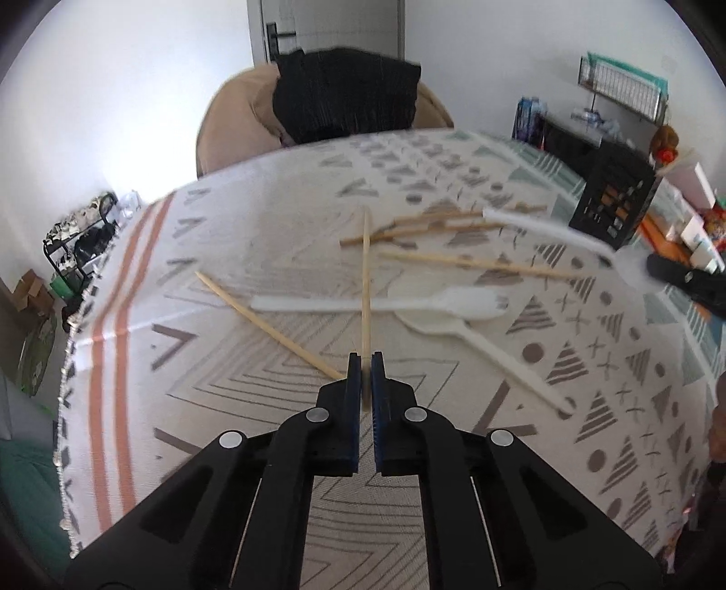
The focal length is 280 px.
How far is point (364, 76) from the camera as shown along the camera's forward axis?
1.387ft

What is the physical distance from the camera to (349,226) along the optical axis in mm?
249

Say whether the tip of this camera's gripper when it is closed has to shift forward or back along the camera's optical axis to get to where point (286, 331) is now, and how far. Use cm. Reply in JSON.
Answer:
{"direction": "forward", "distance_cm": 5.0}

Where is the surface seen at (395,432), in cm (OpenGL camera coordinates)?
(1.0, -4.1, -7.4)

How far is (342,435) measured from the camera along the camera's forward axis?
74 millimetres

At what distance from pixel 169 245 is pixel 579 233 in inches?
18.31

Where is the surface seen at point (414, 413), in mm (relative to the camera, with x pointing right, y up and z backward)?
(16, -37, -78)

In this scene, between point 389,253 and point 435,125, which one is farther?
point 435,125

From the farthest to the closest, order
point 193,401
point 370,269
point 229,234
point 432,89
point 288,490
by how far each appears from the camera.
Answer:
point 432,89 > point 229,234 > point 370,269 > point 193,401 > point 288,490

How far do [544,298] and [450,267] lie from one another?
3.37 inches

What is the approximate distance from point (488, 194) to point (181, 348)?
34.4 cm

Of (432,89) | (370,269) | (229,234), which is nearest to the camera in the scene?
(370,269)

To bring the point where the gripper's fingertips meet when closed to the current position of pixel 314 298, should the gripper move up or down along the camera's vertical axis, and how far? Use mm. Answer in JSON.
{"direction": "up", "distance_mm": 29}

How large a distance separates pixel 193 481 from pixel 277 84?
0.541 m

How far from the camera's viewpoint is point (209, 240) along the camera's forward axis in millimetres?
248

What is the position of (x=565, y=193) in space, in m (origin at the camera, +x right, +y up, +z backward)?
(0.297, 0.143, -0.312)

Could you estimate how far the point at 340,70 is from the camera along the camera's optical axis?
409mm

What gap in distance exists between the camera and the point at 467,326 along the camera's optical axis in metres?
0.173

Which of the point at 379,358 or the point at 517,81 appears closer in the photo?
the point at 379,358

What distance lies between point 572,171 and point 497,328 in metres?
0.346

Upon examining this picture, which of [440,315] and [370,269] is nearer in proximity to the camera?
[440,315]

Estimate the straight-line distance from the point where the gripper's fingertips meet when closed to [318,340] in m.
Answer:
0.054

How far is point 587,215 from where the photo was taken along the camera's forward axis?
23.2 centimetres

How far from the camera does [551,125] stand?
303 millimetres

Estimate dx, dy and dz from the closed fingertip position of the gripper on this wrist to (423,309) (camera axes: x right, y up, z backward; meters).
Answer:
(0.041, 0.022, -0.054)

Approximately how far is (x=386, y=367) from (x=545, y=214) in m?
0.264

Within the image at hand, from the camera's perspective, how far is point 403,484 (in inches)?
4.67
